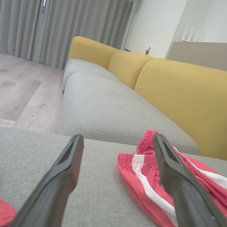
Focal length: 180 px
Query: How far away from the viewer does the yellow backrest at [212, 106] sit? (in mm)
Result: ~804 mm
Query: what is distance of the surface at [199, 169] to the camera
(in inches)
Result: ~12.5 in
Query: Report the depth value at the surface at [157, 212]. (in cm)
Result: ~22.5 cm
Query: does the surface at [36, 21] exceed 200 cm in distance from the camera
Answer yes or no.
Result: yes
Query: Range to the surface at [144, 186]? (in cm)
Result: ~24.3 cm
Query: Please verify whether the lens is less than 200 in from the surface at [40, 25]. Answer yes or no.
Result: yes
